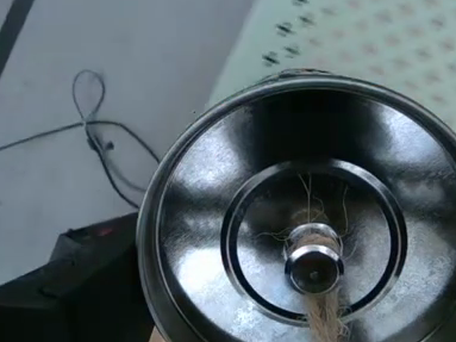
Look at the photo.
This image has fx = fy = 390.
The gripper should point straight at the wick near [325, 325]. How far must it move in each in-plane direction (cm)? Leave out the unit. Count left and up as positive.
Answer: (-0.2, -1.2)
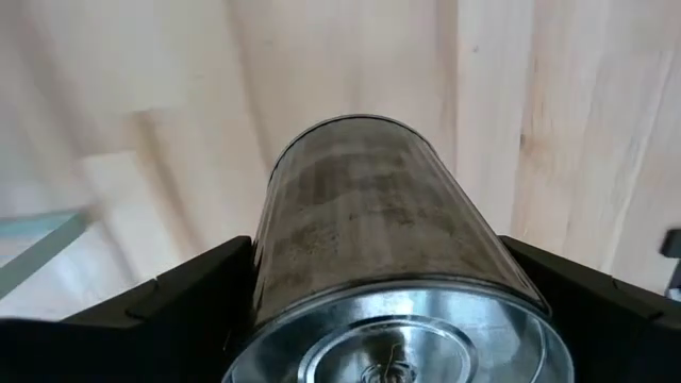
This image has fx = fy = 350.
The gripper should point straight at the can near [371, 234]. How far must it move in each in-plane direction (cm)? Leave out the unit. Positive means left and up.
Answer: (0.4, 2.3)
